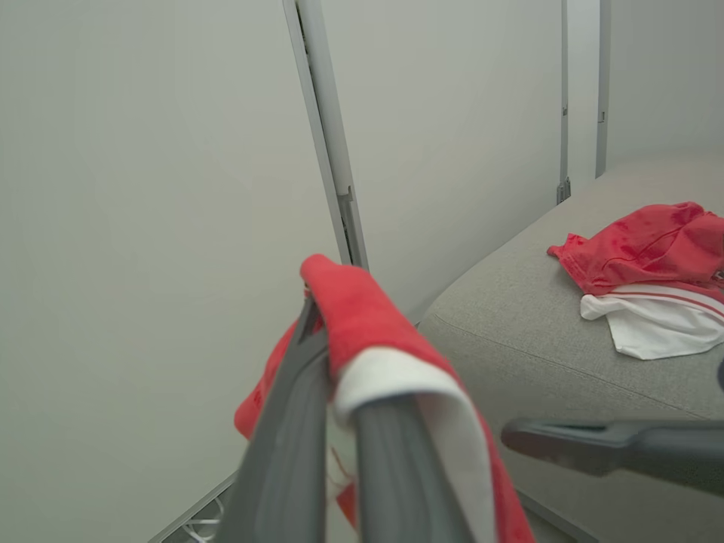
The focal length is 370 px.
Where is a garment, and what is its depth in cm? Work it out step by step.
Location: (651, 268)
Opposite edges: (647, 205), (700, 351)
Apparent size = √((700 − 647)² + (351 − 205)²) = 155 px
Actual size ≈ 17.7 cm
Distance = focal length × actual size / apparent size = 370 × 17.7 / 155 = 42.3 cm
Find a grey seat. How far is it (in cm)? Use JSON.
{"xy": [541, 366], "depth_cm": 43.6}
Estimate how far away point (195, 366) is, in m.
0.604
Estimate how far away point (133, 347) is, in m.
0.534
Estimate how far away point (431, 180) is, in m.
0.929
